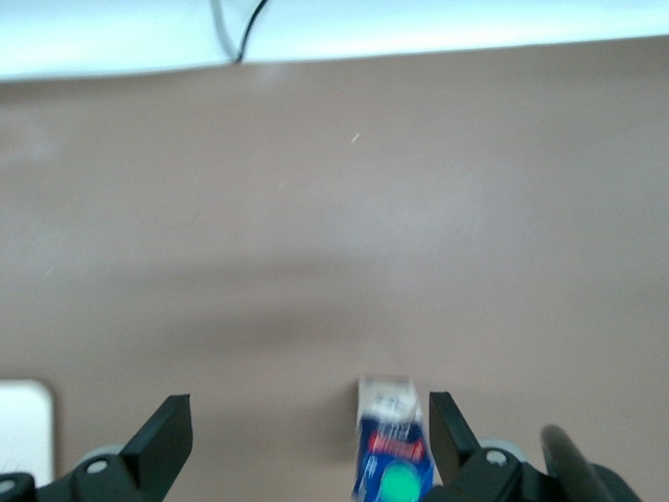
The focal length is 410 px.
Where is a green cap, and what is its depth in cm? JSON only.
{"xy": [400, 481], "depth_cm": 38.5}
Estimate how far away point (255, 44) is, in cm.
55.6
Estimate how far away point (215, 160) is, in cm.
56.7
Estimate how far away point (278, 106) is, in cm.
56.2
